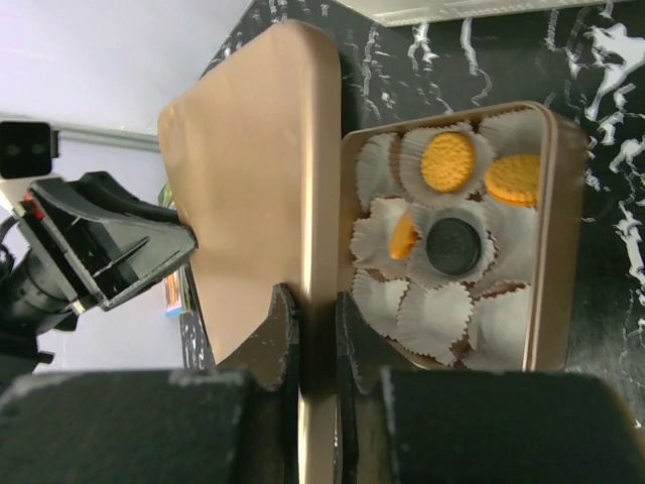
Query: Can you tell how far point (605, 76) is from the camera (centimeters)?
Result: I'd say 25 cm.
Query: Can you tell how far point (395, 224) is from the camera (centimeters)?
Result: I'd say 36 cm.
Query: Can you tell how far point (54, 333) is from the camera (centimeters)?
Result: I'd say 77 cm.
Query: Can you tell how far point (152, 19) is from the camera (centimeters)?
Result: I'd say 61 cm.
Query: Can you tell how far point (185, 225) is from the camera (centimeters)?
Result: I'd say 26 cm.
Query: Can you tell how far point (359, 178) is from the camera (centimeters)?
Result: I'd say 37 cm.
